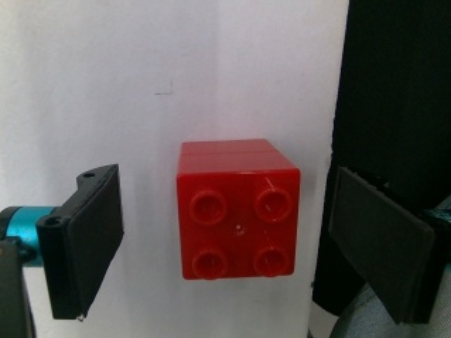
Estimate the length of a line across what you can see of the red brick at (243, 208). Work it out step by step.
Actual size ≈ 3.0 cm
Edges: (179, 211), (297, 206)
Apparent size = sqrt((297 - 179)^2 + (211 - 206)^2) = 118 px
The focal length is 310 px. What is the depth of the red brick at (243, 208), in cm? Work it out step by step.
Distance = focal length * actual size / apparent size = 310 * 3.0 / 118 = 7.9 cm
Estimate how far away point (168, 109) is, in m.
0.11
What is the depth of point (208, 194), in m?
0.07
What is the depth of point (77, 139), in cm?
11.5
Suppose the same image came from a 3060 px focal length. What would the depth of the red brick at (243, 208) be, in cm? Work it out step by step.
Distance = focal length * actual size / apparent size = 3060 * 3.0 / 118 = 77.8 cm
